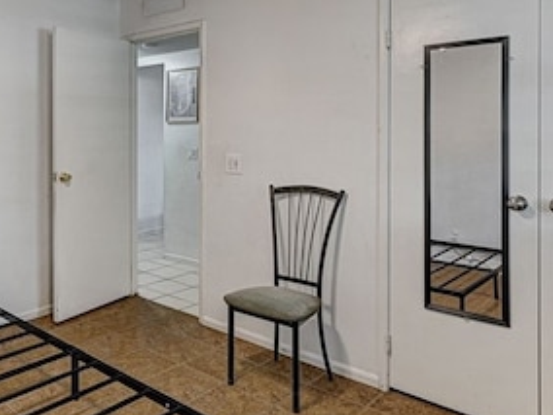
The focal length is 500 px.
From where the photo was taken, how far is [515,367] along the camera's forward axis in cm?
258

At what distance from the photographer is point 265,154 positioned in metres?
3.11

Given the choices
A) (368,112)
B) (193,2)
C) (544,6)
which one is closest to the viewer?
(544,6)

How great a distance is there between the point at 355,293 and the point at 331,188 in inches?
22.0

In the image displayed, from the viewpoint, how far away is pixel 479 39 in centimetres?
244

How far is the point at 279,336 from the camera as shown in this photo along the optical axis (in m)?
3.16

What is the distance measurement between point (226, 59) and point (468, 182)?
1.54 m

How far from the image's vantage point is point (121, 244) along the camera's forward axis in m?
3.77

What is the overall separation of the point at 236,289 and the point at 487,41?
76.6 inches

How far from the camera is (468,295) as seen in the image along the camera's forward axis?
264cm

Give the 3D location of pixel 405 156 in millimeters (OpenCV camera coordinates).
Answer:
(591, -270, 2680)

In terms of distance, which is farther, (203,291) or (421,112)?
(203,291)

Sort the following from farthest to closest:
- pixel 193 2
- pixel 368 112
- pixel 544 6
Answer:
pixel 193 2 → pixel 368 112 → pixel 544 6

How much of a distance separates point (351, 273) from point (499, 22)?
1.39 meters

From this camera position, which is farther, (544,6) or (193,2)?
(193,2)

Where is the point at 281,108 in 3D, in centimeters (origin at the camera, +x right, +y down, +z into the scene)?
(1, -60, 301)

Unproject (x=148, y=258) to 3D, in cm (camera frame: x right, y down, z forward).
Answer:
(-135, 52, 516)

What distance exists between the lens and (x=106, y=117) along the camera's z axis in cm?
348

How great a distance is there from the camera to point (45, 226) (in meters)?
3.30

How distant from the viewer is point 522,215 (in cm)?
248

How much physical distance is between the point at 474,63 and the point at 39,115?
8.44ft

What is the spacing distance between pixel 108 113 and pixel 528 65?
2.53 meters
